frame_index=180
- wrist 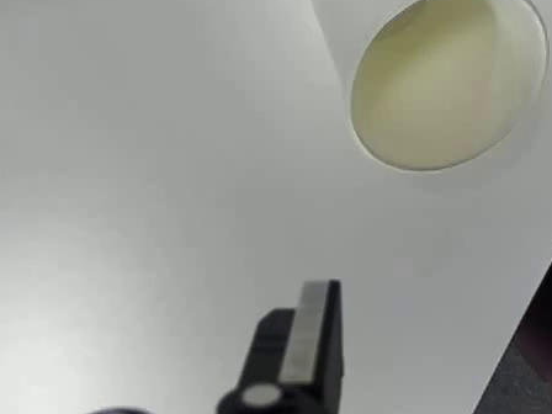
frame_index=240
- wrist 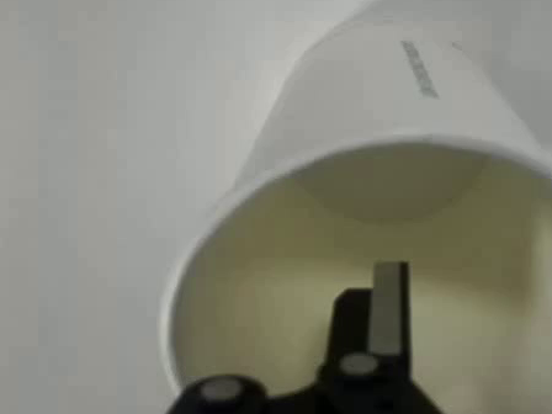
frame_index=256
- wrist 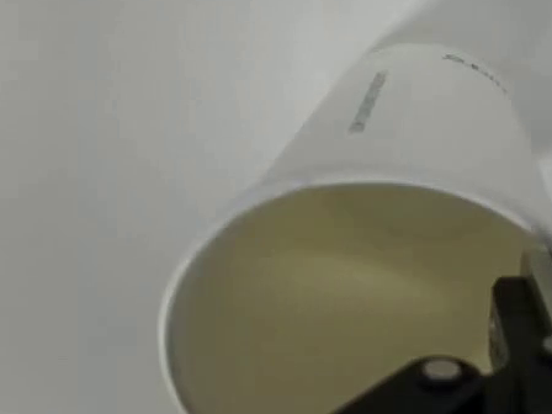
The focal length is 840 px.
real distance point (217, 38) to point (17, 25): 2.0 inches
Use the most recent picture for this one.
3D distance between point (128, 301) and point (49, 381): 2.1 inches
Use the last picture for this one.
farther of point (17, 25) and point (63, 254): point (63, 254)
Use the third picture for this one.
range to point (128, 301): 11.1 inches
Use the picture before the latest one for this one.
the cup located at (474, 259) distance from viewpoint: 7.7 inches
